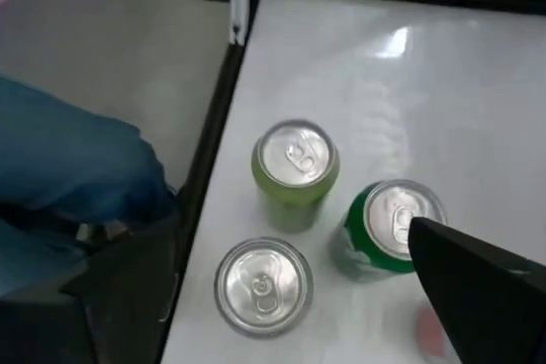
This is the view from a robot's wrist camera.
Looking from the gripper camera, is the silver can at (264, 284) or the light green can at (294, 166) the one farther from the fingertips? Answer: light green can
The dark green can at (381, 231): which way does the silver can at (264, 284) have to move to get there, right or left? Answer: right
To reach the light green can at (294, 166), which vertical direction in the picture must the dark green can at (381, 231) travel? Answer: up
